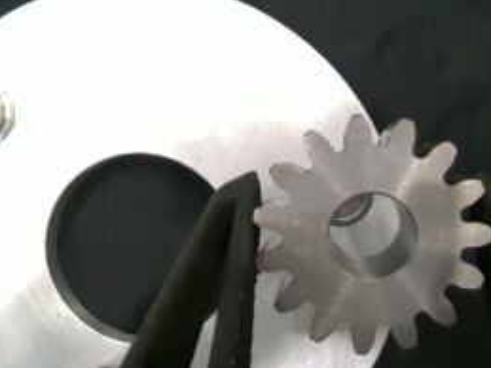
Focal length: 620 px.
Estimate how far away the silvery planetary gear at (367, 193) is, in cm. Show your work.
Physical size ≈ 3.6 cm
Edges: (358, 116), (385, 327)
Size in the image = √((385 − 358)² + (327 − 116)²) = 213 px
Depth = focal length × physical size ÷ size in the image = 620 × 3.6 ÷ 213 = 10.5 cm
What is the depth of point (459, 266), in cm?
10.3
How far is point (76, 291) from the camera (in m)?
0.17
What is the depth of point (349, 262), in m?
0.11
